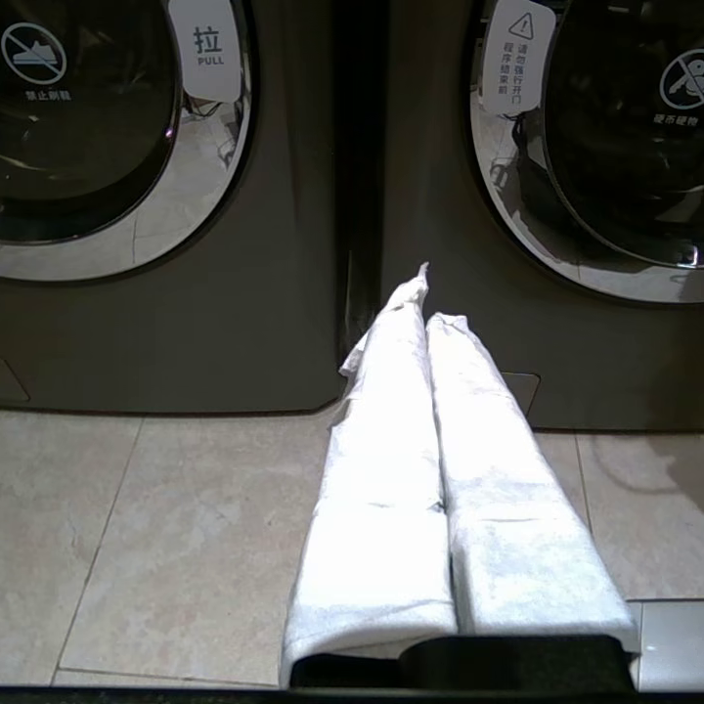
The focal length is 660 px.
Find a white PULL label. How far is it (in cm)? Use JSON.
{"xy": [514, 74], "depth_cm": 57.2}
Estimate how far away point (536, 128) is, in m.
0.610
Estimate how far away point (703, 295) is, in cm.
74.7
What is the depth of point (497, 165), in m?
0.643
